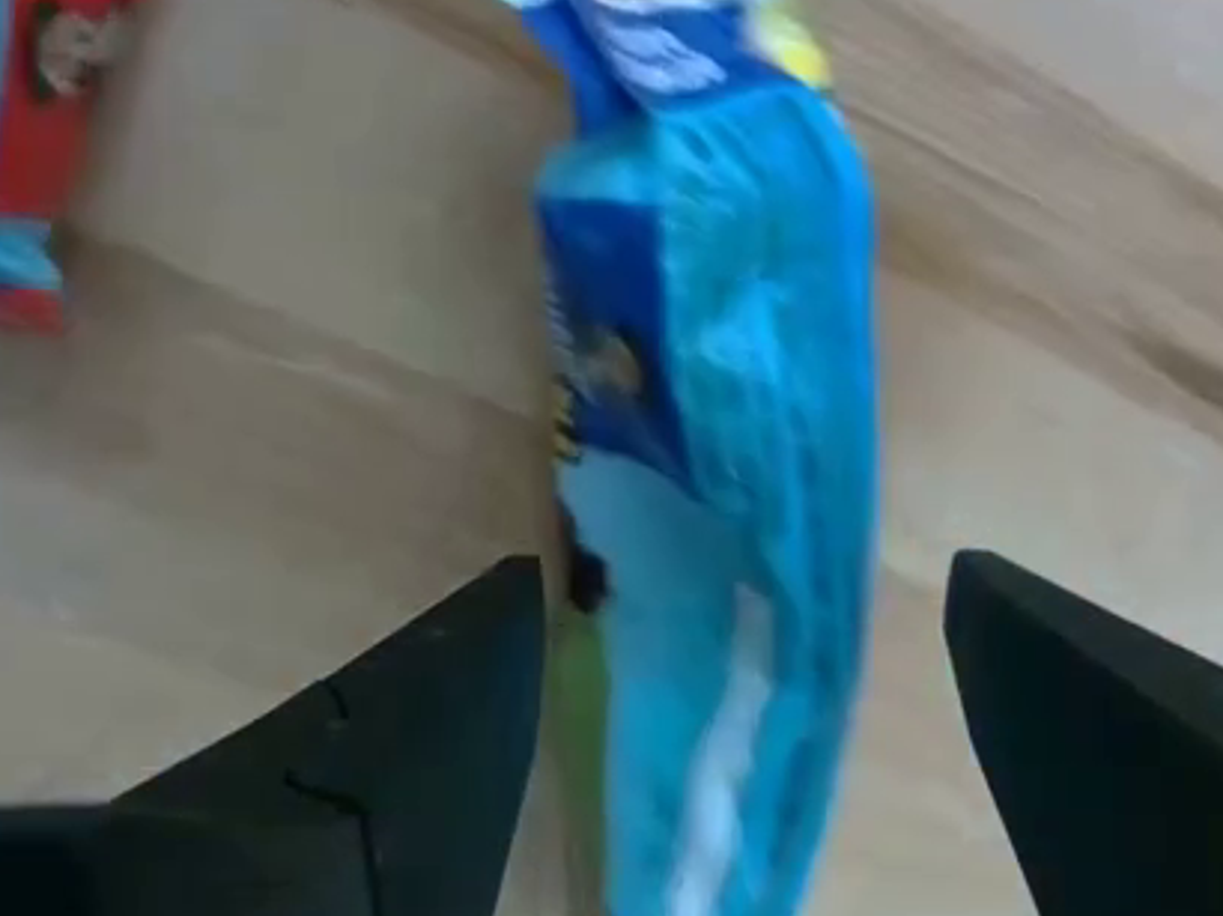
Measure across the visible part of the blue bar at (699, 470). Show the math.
Actual span ≈ 3.3 cm
Opposite edges: (552, 485), (878, 452)
Apparent span = √((878 − 552)² + (485 − 452)²) = 328 px
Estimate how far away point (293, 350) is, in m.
0.102
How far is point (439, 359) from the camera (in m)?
0.105
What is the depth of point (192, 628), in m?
0.112
